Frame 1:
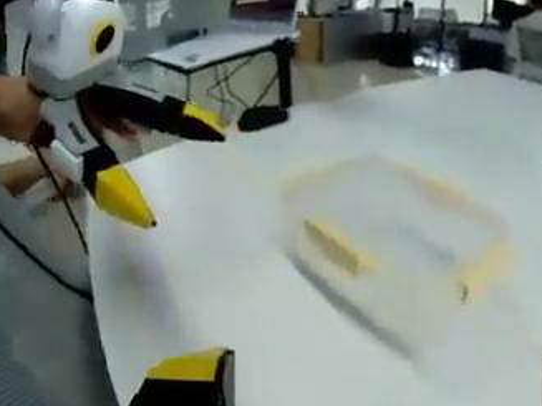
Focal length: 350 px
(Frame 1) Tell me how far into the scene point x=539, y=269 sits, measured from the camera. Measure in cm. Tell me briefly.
About 24.3 cm.
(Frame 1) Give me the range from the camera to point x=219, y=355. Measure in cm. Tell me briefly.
About 10.8 cm from the camera.
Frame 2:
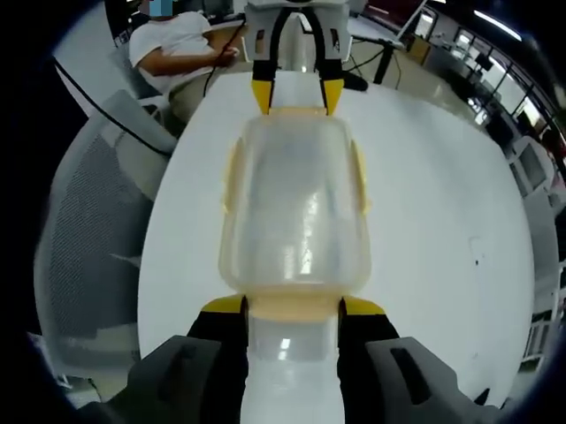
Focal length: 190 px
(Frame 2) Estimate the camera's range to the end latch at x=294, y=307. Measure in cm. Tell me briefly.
The end latch at x=294, y=307 sits about 11.0 cm away.
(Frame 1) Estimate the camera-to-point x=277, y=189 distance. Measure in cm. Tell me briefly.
Approximately 43.9 cm.
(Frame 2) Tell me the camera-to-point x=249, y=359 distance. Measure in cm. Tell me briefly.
It's 17.2 cm away.
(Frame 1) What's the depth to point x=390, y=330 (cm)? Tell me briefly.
It's 23.6 cm away.
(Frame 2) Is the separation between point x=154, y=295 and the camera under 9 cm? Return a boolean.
false
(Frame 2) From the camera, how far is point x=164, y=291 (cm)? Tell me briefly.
19.6 cm.
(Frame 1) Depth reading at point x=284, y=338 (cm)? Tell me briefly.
The camera is 25.1 cm from point x=284, y=338.
